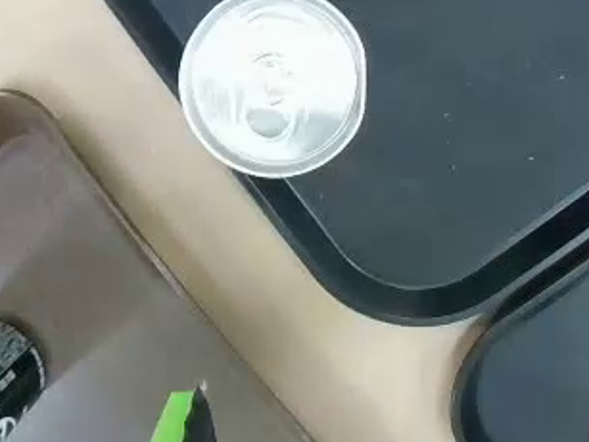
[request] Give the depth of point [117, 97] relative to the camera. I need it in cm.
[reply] 30.5 centimetres.
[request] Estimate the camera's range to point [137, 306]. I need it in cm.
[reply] 32.9 centimetres.
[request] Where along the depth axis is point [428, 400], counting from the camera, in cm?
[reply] 33.3 centimetres.
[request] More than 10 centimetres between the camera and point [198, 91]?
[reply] Yes.
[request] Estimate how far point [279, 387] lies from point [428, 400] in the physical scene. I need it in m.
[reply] 0.075 metres.
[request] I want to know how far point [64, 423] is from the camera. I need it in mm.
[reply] 351 millimetres.
